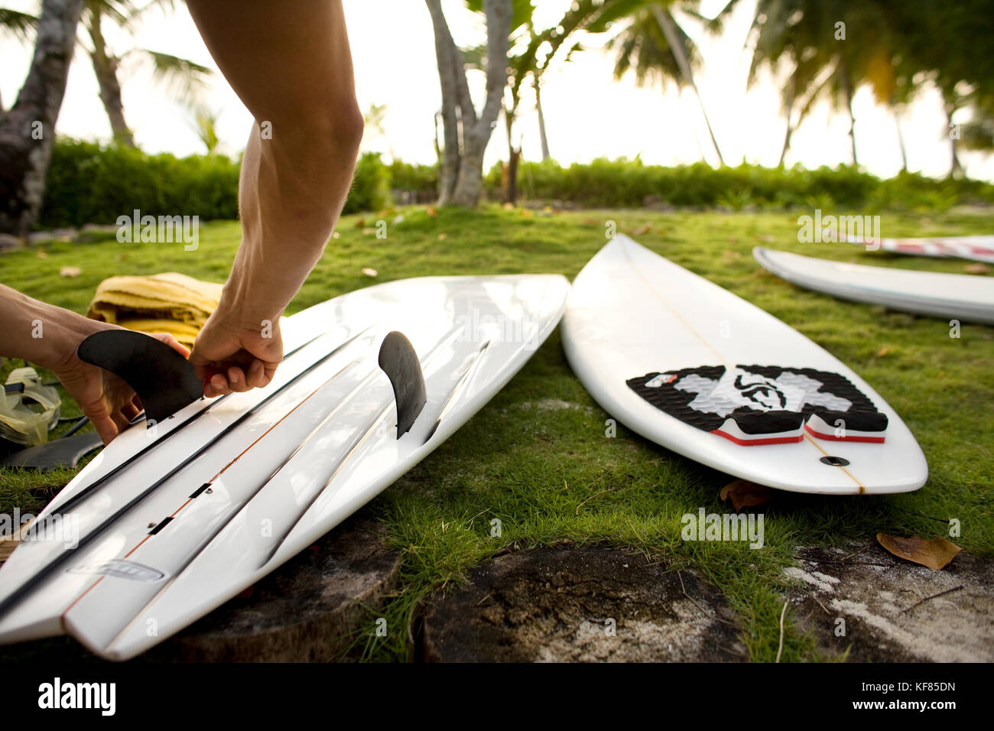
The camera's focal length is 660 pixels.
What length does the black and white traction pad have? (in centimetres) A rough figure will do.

I make the black and white traction pad about 32cm.

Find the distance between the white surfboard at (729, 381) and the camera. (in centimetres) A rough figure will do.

Close to 88cm.

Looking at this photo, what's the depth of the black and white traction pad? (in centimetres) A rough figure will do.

Its depth is about 82cm.

